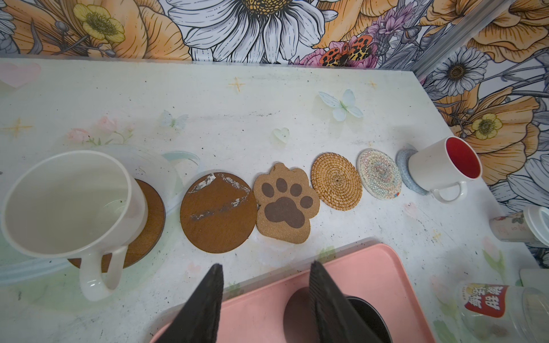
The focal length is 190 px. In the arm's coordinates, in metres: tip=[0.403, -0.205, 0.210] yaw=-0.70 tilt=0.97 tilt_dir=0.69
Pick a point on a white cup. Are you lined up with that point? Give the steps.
White cup: pixel (65, 204)
Going straight down, the gripper lands at: (229, 274)
Error right in the image ≈ -0.171 m
Error up in the image ≈ 0.059 m
Image right, in the arm's axes = (cos(yaw), sin(yaw)) = (cos(-0.70), sin(-0.70)) = (0.765, -0.644)
Image up, in the arm's axes = (-sin(yaw), cos(yaw)) = (0.644, 0.765)
Move = error right × image right + error up × image up = -0.171 × (0.765, -0.644) + 0.059 × (0.644, 0.765) = (-0.093, 0.155) m
New position = tip + move = (0.403, -0.205) + (-0.093, 0.155) = (0.310, -0.050) m
Length of the move = √((-0.093)² + 0.155²) = 0.181 m
Lined up (within 0.02 m)? 0.181 ≥ 0.02, so no
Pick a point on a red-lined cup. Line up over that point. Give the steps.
Red-lined cup: pixel (442, 169)
Going straight down, the gripper lands at: (229, 274)
Error right in the image ≈ 0.369 m
Error up in the image ≈ 0.156 m
Image right, in the arm's axes = (cos(yaw), sin(yaw)) = (cos(-0.70), sin(-0.70)) = (0.765, -0.644)
Image up, in the arm's axes = (-sin(yaw), cos(yaw)) = (0.644, 0.765)
Move = error right × image right + error up × image up = 0.369 × (0.765, -0.644) + 0.156 × (0.644, 0.765) = (0.383, -0.118) m
New position = tip + move = (0.403, -0.205) + (0.383, -0.118) = (0.786, -0.323) m
Length of the move = √(0.383² + (-0.118)²) = 0.401 m
Lined up before the move (within 0.02 m)? 0.401 ≥ 0.02, so no
